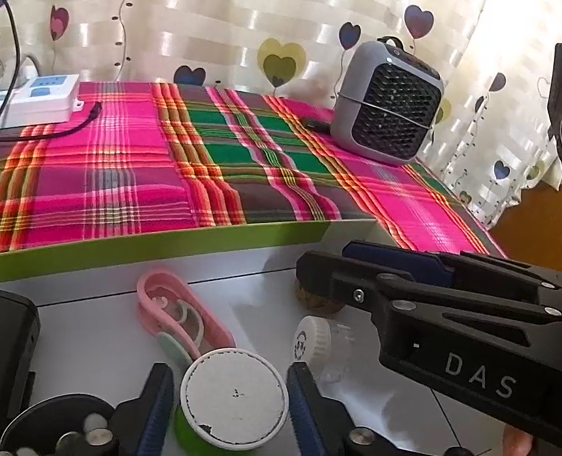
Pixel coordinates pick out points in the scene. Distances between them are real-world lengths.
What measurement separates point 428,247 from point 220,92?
11.62 inches

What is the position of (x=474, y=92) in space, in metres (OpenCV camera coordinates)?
(0.394, -0.287, 0.561)

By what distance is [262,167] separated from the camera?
0.866ft

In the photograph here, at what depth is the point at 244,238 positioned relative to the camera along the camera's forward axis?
0.151m

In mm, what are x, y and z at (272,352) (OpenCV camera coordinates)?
(-3, 55, 142)

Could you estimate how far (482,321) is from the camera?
0.253 feet

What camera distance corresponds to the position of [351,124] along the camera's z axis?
34.2 centimetres

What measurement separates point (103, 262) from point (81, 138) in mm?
166

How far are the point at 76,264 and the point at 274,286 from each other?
9.7 cm

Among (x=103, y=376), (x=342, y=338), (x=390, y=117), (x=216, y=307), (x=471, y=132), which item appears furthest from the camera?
(x=471, y=132)

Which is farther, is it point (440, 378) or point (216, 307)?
point (216, 307)

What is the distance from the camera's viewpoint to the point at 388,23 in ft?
1.553

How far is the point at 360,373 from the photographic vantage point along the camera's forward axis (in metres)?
0.150

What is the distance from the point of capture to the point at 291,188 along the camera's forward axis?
255mm

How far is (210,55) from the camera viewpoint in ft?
1.317

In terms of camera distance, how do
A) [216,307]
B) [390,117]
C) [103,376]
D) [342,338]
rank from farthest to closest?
[390,117] → [216,307] → [342,338] → [103,376]

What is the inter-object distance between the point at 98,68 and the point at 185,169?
0.839ft

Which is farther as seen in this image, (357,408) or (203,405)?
(357,408)

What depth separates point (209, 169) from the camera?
23.9 cm

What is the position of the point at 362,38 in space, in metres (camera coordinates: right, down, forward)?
(0.133, -0.295, 0.450)

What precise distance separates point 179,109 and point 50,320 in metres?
0.264

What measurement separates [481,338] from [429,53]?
0.584 m

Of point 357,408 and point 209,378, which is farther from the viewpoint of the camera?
point 357,408
